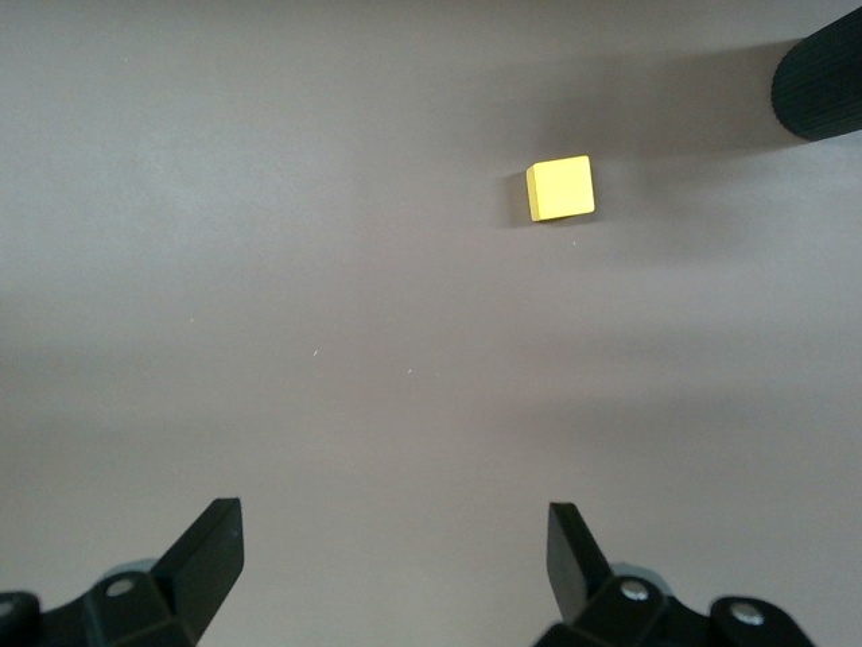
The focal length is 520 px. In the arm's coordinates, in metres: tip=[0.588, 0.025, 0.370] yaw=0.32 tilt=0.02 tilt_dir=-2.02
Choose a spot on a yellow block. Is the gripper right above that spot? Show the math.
Yellow block: pixel (558, 182)
Where the gripper would land: (426, 335)
Offset right in the picture ≈ 0.121 m
Offset up in the picture ≈ 0.144 m
Picture right, in the arm's axes = (cos(yaw), sin(yaw)) = (cos(0.32), sin(0.32)) = (0.949, 0.315)
Picture up, in the arm's axes = (-sin(yaw), cos(yaw)) = (-0.315, 0.949)
Move = offset right × picture right + offset up × picture up = 0.121 × (0.949, 0.315) + 0.144 × (-0.315, 0.949) = (0.069, 0.175) m
New position = tip + move = (0.588, 0.025) + (0.069, 0.175) = (0.657, 0.200) m
Length of the move = √(0.069² + 0.175²) = 0.188 m
Lined up (within 0.02 m)? 0.188 ≥ 0.02, so no
